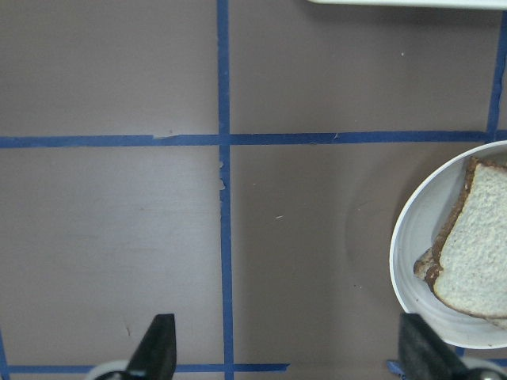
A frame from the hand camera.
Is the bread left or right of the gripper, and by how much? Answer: right: 17.0cm
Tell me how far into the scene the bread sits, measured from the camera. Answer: about 32.3cm
